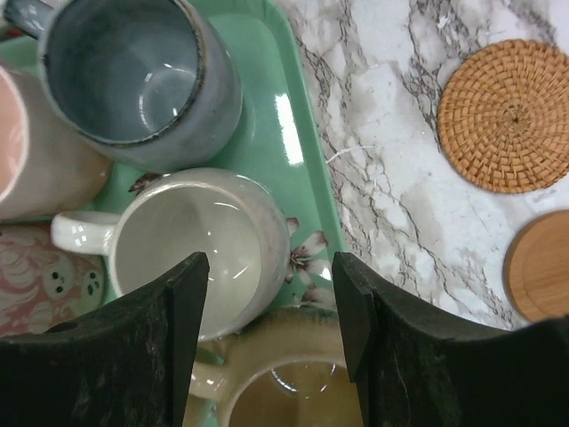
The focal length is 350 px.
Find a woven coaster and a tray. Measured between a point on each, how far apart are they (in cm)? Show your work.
Woven coaster: at (502, 120), depth: about 24.4 cm
Tray: at (273, 149), depth: about 25.0 cm
Offset across the image: about 16.3 cm
Depth offset = 25.0 - 24.4 = 0.6 cm
Distance = sqrt(offset across the image^2 + depth offset^2) = sqrt(16.3^2 + 0.6^2) = 16.3 cm
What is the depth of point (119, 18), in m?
0.19
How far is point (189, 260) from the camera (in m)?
0.13
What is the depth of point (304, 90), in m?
0.23
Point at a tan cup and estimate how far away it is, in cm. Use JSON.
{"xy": [52, 173], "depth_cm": 18.4}
